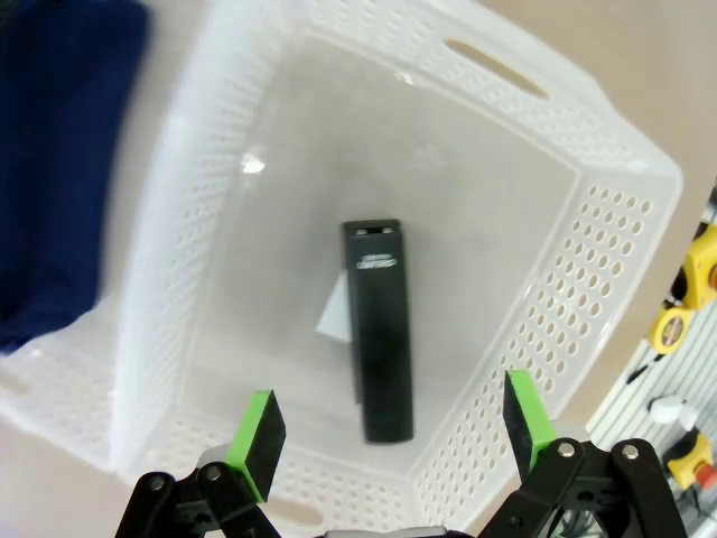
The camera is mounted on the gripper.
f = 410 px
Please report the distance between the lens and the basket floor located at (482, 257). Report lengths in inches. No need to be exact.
9

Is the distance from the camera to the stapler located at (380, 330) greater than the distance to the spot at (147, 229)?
yes

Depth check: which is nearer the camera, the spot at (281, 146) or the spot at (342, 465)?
spot at (281, 146)

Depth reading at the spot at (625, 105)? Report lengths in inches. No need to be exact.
8

